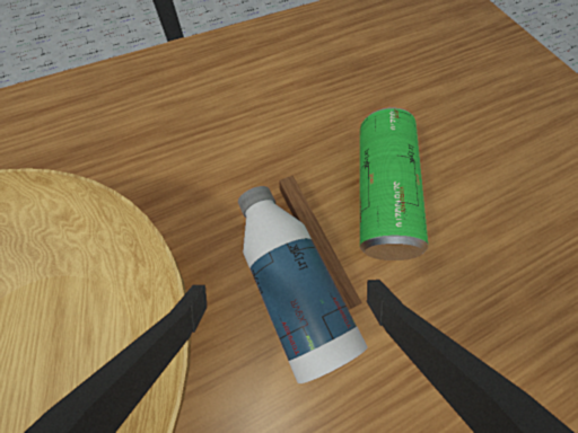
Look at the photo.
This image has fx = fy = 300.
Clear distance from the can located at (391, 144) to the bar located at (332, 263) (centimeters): 2.1 cm
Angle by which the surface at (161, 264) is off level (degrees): 54°
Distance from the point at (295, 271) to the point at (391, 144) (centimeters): 13.9 cm
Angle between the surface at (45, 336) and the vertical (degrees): 90°
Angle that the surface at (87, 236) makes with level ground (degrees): 39°
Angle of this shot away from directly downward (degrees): 24°
